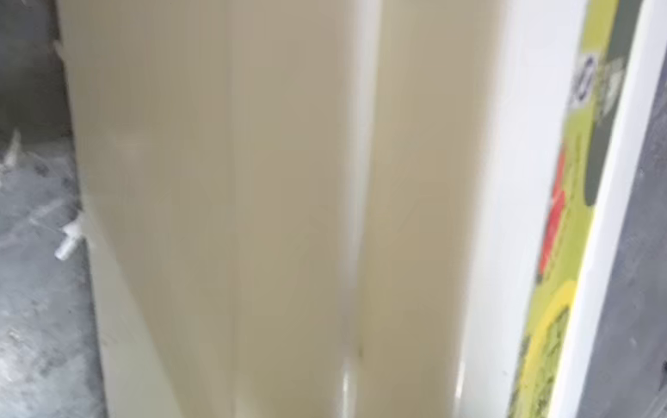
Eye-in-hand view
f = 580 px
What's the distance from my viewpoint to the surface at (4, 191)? Around 4.7 inches.
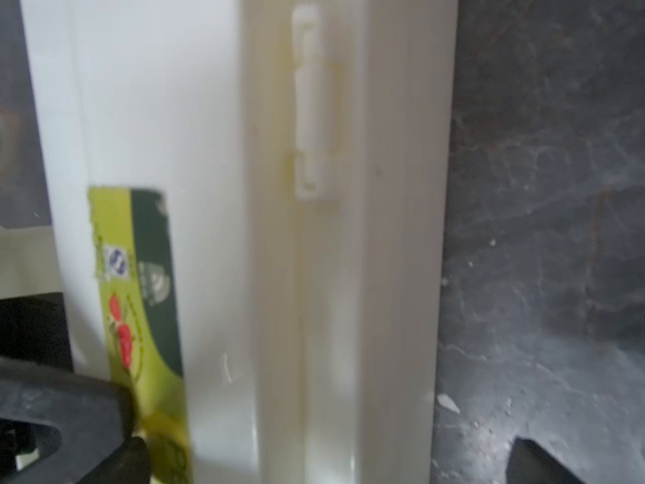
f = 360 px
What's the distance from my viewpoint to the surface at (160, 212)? Around 3.2 inches.
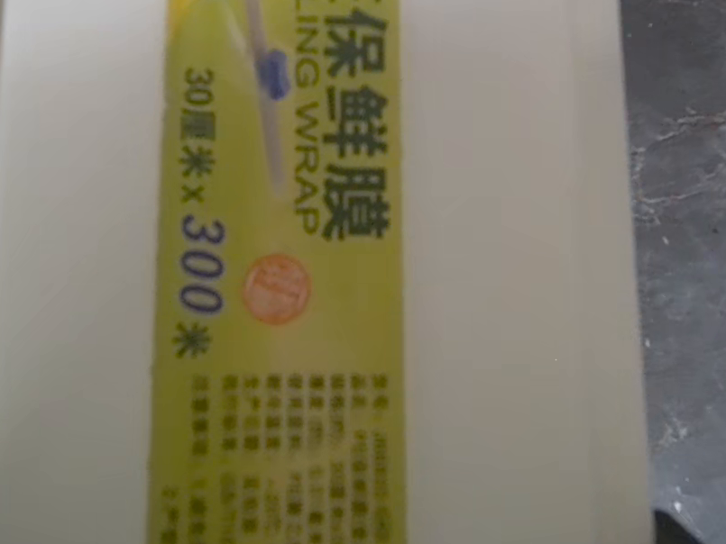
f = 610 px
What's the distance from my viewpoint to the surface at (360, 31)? Around 2.8 inches.
